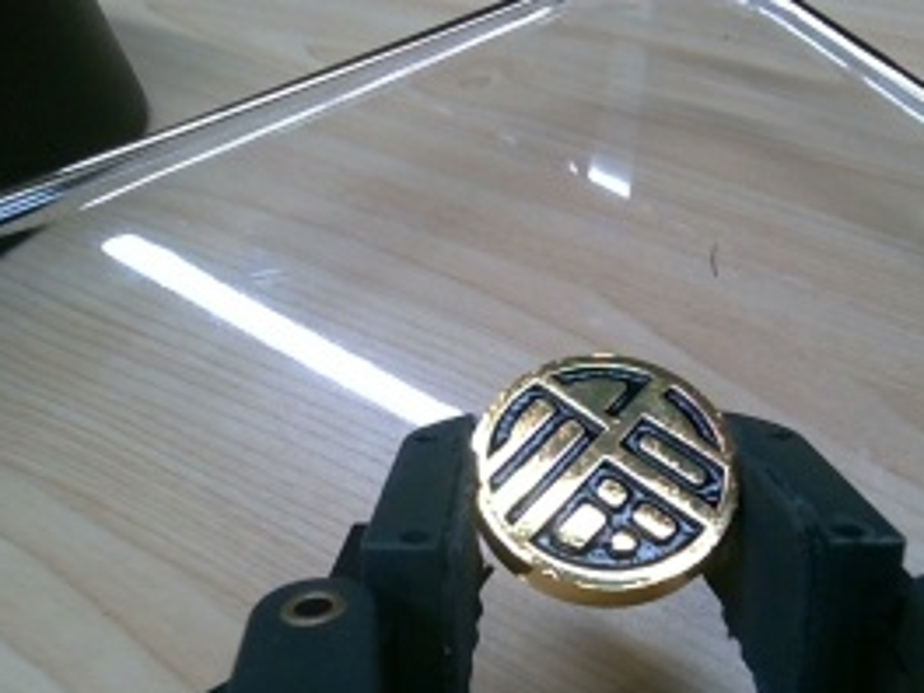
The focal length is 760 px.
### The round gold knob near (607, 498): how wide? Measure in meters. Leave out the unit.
0.030

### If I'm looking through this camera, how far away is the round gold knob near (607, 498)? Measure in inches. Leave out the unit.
3.4

